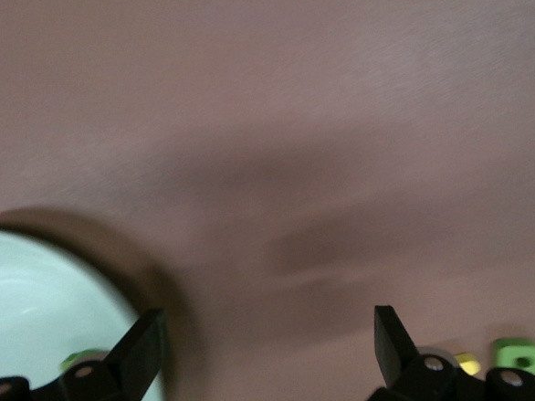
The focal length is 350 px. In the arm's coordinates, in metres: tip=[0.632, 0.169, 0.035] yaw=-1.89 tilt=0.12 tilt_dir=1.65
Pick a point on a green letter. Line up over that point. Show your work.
Green letter: pixel (520, 358)
Where the gripper would land: (282, 274)
Error right in the image: about 0.136 m
Error up in the image: about -0.047 m
Image right, in the arm's axes = (cos(yaw), sin(yaw)) = (cos(-1.89), sin(-1.89)) = (-0.314, -0.949)
Image up, in the arm's axes = (-sin(yaw), cos(yaw)) = (0.949, -0.314)
Move = error right * image right + error up * image up = 0.136 * (-0.314, -0.949) + (-0.047) * (0.949, -0.314) = (-0.087, -0.114) m
New position = tip + move = (0.632, 0.169) + (-0.087, -0.114) = (0.545, 0.055) m
Distance to move = sqrt((-0.087)^2 + (-0.114)^2) = 0.143 m
Lined up before moving (within 0.02 m)? 0.143 >= 0.02, so no
